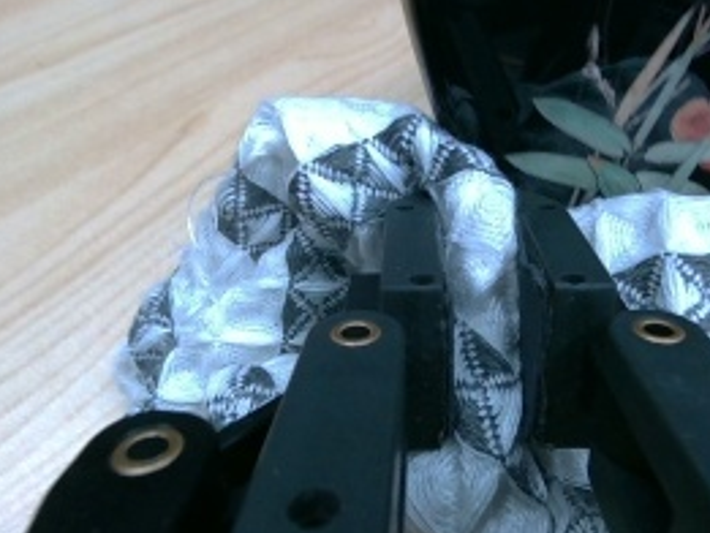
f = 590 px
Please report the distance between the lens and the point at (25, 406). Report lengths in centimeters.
About 14.3 centimeters.
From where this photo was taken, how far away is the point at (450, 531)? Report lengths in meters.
About 0.084 meters.
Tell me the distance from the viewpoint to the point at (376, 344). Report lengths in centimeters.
About 7.2 centimeters.
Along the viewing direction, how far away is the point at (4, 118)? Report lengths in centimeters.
About 20.0 centimeters.
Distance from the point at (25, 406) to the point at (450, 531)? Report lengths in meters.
About 0.105 meters.
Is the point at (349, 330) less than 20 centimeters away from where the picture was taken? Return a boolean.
True
